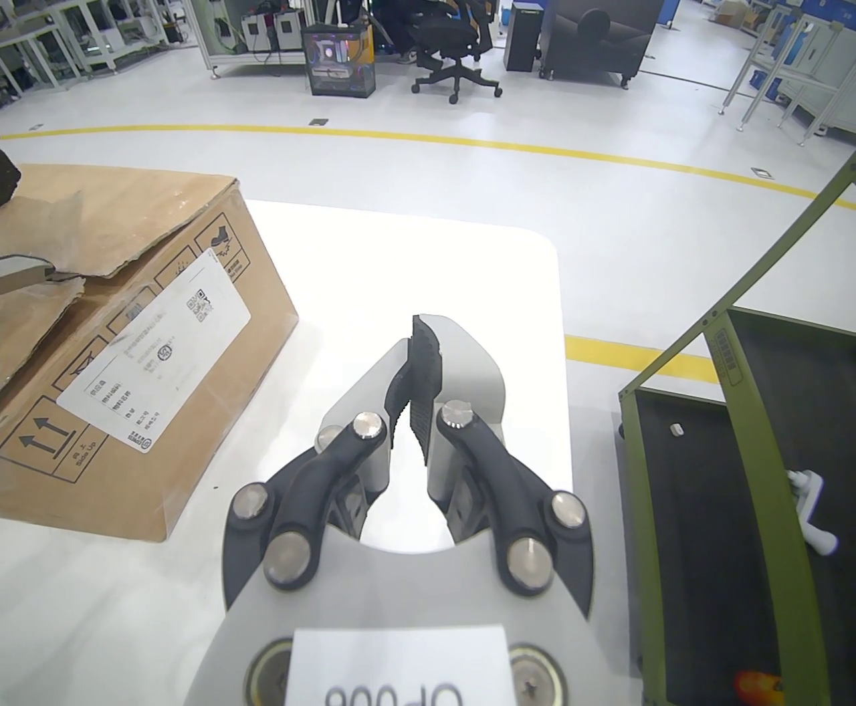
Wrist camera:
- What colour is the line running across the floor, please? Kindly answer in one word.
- Yellow
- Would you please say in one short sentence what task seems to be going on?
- A gripper is held over a table beside a box, but it isn't holding anything yet, so the exact task isn't clear.
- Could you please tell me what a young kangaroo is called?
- A joey
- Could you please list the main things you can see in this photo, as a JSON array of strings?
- ["robot gripper", "cardboard box", "table", "cart with trays", "office chair", "computer tower", "metal-framed workbenches", "floor line"]
